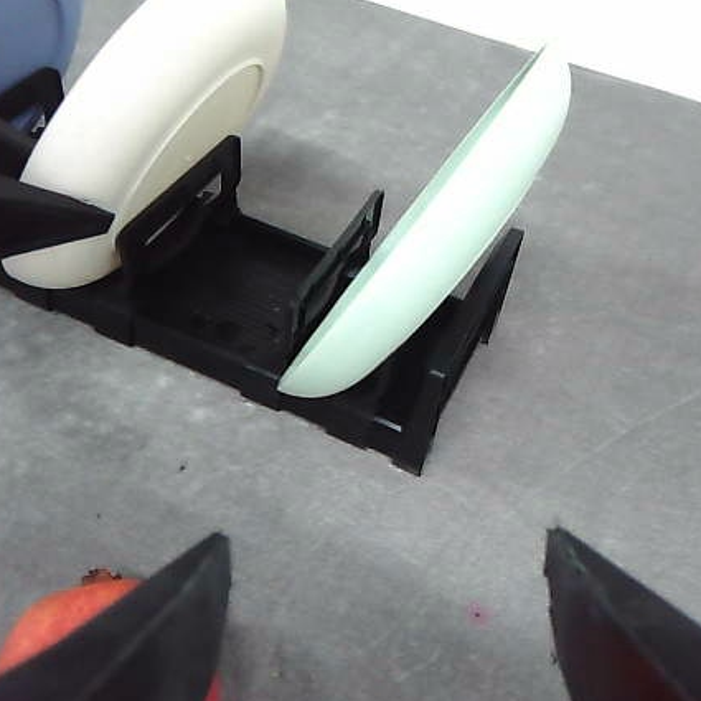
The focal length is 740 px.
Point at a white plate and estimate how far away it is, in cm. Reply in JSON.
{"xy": [452, 221], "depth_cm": 26.3}
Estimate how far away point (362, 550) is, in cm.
35.2
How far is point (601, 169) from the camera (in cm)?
57.9
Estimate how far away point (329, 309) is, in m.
0.406
